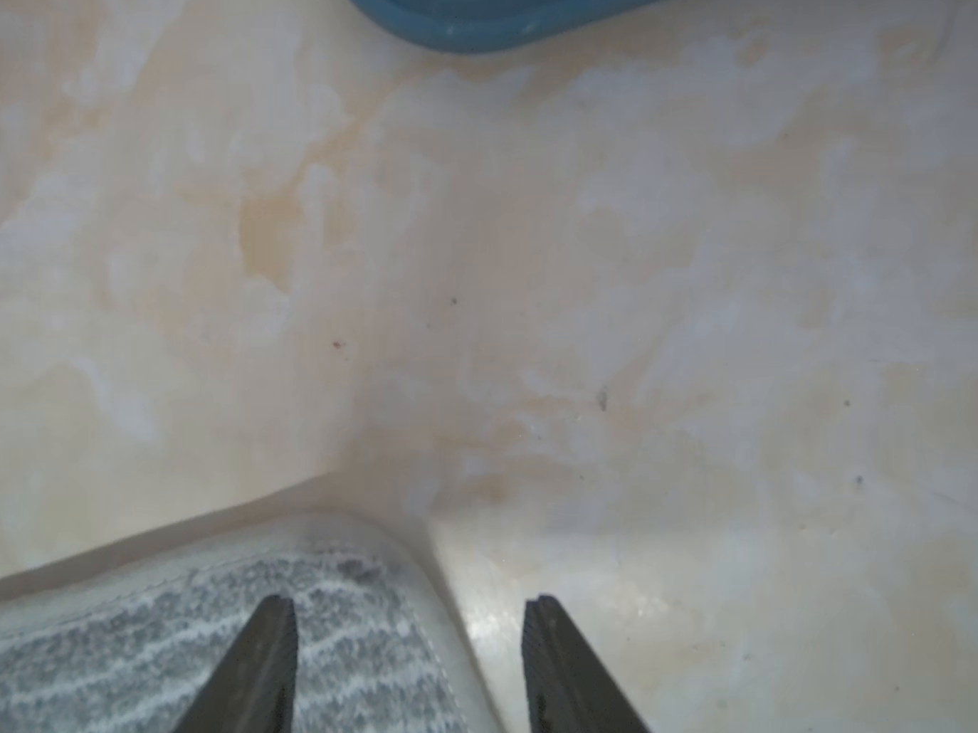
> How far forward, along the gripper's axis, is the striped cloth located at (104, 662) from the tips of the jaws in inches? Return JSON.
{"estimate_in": 0.4}
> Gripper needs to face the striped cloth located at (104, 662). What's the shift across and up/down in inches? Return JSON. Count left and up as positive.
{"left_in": 3.3, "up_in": -1.6}
